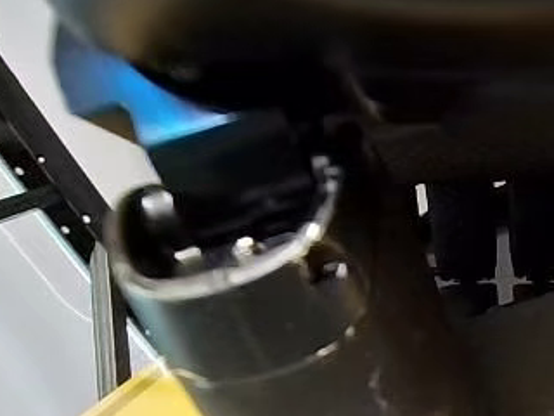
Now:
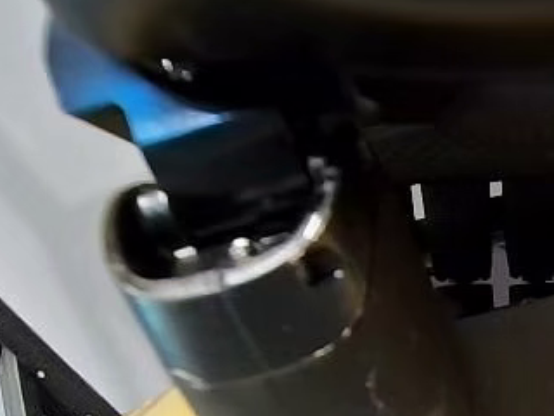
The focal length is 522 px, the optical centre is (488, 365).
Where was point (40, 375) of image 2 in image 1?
hidden
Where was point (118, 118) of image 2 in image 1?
on the gripper
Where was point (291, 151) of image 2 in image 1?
on the gripper
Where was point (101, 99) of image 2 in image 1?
on the gripper
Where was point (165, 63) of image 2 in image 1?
on the gripper
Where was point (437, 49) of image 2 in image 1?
on the gripper
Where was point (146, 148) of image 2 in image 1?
on the gripper
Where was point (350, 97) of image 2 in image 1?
on the gripper
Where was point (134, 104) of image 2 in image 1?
on the gripper
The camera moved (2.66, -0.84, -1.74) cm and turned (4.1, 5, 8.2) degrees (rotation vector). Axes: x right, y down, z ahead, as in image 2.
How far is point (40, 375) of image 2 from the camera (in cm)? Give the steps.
In image 1: hidden, so can't triangulate
Estimated depth ≈ 51.9 cm
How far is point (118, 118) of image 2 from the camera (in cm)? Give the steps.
In image 1: it moves with the camera, so can't triangulate
Estimated depth ≈ 5.4 cm
